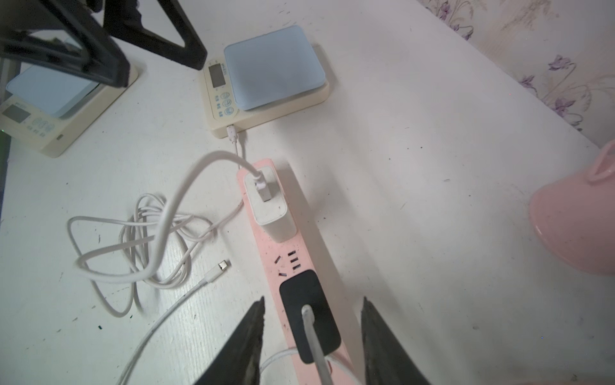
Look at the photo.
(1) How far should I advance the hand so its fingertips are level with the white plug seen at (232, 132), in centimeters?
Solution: 22.1 cm
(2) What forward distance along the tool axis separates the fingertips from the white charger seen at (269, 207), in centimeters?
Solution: 7.9 cm
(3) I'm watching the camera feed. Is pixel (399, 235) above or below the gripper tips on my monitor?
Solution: Above
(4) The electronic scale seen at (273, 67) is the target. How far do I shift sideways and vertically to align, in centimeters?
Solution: Left 5.4 cm, then up 9.8 cm
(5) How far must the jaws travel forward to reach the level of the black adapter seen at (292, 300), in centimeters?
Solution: 3.6 cm
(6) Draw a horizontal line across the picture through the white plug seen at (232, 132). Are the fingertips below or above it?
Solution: Below
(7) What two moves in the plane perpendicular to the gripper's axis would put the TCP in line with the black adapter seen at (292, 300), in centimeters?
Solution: Left 1.2 cm, then down 3.7 cm
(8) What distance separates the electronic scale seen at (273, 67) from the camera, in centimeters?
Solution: 30.2 cm
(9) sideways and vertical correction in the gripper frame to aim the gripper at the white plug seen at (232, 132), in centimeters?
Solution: Left 10.4 cm, then up 2.6 cm
